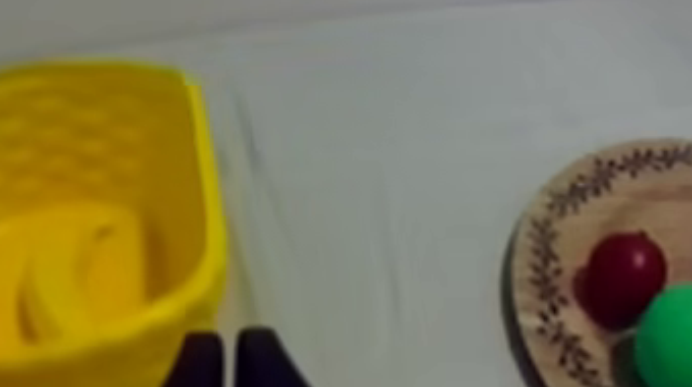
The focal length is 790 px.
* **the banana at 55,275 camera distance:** 454 millimetres
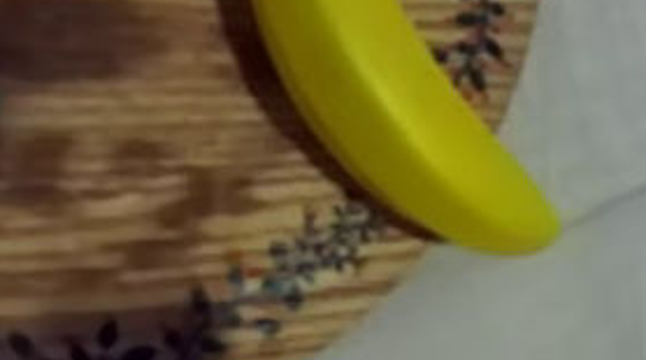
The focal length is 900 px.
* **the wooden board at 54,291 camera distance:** 235 millimetres
